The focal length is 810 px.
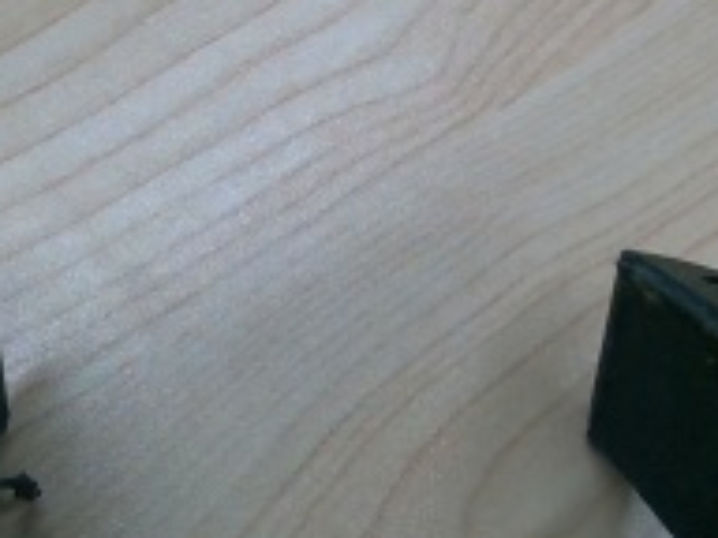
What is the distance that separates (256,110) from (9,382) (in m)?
0.054

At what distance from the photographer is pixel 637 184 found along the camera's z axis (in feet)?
0.413

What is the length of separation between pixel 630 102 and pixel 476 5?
29mm

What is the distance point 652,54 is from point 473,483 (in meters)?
0.078

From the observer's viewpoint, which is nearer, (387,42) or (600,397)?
(600,397)

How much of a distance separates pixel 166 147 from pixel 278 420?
0.147 feet

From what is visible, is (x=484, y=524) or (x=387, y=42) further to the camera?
(x=387, y=42)

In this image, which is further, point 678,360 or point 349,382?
point 349,382

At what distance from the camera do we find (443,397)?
0.346ft

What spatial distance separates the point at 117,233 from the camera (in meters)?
0.110

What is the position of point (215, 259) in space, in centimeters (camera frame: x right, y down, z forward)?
(-2.0, -0.1, 11.1)

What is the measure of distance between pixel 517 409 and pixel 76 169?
6.9 cm

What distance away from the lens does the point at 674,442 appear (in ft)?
0.264

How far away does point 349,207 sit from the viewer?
117 mm

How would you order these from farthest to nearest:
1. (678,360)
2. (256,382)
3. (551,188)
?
(551,188) → (256,382) → (678,360)

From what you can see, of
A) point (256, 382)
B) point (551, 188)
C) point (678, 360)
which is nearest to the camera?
point (678, 360)

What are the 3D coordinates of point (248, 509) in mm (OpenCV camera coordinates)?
(-13, 29, 95)

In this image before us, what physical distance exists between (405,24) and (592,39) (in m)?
0.030

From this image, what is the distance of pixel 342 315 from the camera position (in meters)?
0.109

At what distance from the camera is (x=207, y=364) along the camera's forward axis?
0.338 ft

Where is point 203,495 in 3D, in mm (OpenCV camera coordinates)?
(-19, 27, 95)

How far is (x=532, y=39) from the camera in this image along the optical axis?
0.137 meters

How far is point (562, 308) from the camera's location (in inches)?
4.49
